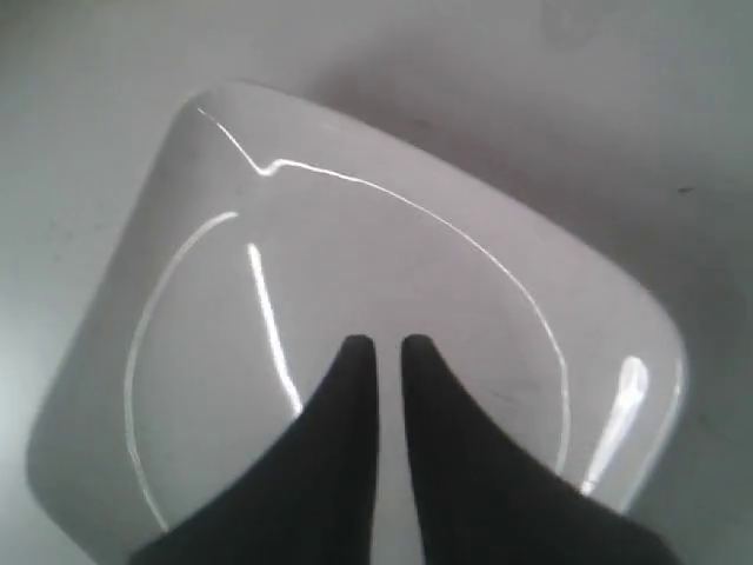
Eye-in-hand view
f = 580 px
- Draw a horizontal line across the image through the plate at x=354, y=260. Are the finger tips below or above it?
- Below.
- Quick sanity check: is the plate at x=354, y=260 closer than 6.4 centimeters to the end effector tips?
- No.
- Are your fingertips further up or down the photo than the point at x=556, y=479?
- Up.
